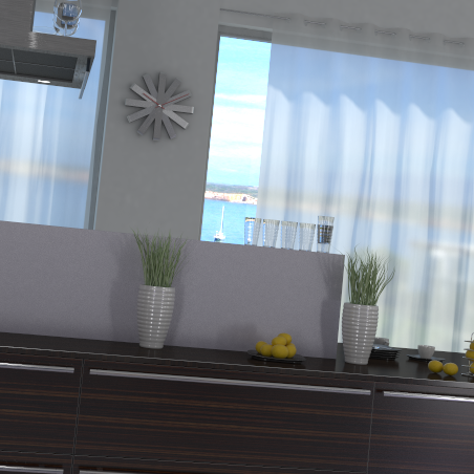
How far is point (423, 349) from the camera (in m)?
4.270
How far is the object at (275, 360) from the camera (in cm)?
372.0
